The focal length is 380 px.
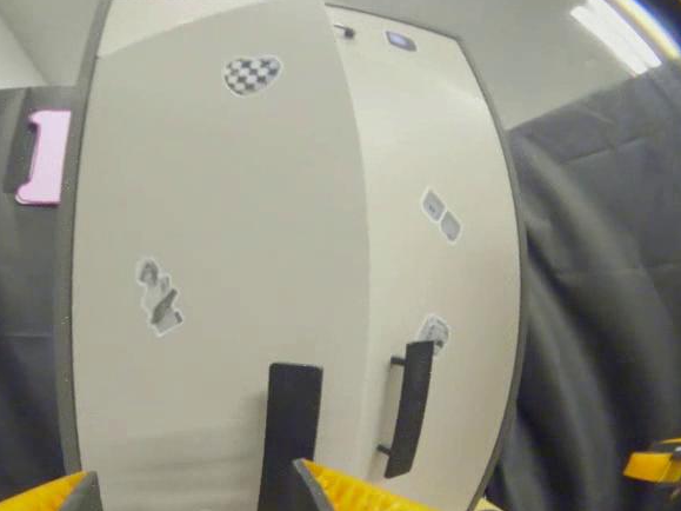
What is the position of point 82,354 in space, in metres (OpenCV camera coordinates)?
(-0.213, 0.098, 0.253)

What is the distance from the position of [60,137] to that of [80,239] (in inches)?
27.35

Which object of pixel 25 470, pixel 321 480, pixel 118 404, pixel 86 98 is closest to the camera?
pixel 321 480

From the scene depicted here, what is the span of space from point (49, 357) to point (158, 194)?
0.623 meters

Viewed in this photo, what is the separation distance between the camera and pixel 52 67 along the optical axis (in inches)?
63.64

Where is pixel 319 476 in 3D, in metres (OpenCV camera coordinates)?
(0.000, 0.095, 0.125)

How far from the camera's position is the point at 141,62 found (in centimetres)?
29.5

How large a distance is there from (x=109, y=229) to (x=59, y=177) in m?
0.636

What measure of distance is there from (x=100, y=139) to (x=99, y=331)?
204 millimetres

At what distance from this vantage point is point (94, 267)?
26.4 centimetres

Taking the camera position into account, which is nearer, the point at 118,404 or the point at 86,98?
the point at 118,404

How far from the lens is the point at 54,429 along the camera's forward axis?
54.1cm

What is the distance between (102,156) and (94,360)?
21.3 cm

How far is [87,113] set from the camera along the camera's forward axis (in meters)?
0.286

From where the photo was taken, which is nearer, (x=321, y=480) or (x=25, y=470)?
(x=321, y=480)

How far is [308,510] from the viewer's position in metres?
0.105

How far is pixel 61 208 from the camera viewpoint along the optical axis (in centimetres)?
26.9

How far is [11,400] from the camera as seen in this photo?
1.629 feet

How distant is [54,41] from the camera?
4.623 feet

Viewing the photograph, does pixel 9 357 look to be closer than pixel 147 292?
No

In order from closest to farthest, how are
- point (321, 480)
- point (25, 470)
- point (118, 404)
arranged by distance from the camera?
point (321, 480) < point (118, 404) < point (25, 470)

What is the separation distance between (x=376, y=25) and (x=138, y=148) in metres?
0.400

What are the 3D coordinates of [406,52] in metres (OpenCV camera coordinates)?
(0.124, -0.308, 0.451)
